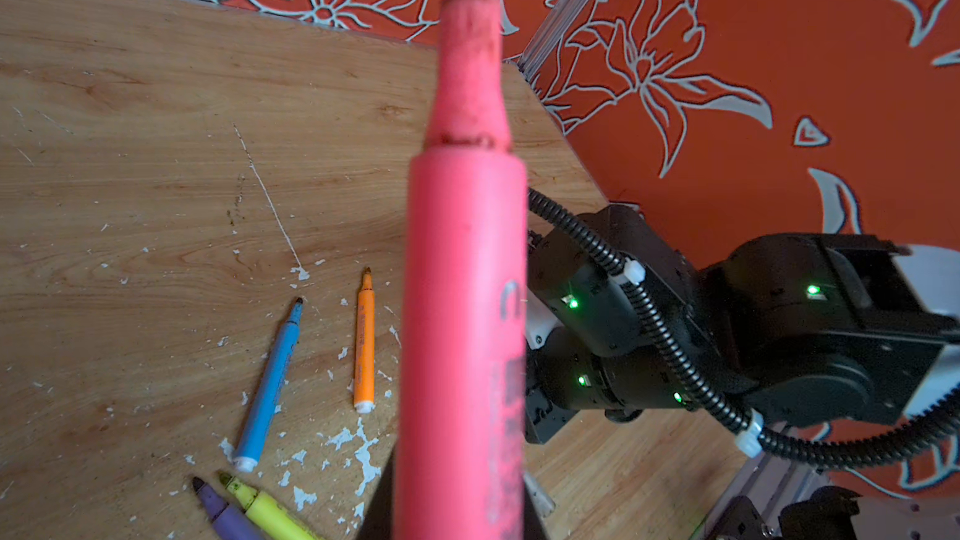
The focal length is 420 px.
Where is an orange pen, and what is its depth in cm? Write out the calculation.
Location: (363, 386)
Edge pixels: (364, 270), (364, 413)
Span in pixels = 413 - 270 = 143 px
Real span: about 12.2 cm
Distance = focal length * real span / span in pixels = 420 * 12.2 / 143 = 35.8 cm
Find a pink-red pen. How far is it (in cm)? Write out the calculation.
Location: (449, 167)
Edge pixels: (405, 278), (524, 280)
Span in pixels = sqrt((524 - 405)^2 + (280 - 278)^2) = 119 px
Real span: about 1.4 cm
Distance = focal length * real span / span in pixels = 420 * 1.4 / 119 = 4.9 cm
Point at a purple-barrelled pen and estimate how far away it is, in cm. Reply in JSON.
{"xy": [239, 533], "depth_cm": 25.0}
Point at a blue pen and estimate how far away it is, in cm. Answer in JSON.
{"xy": [259, 420], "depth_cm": 28.7}
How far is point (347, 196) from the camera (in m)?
0.453
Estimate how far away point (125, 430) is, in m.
0.261
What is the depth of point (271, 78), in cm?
49.8
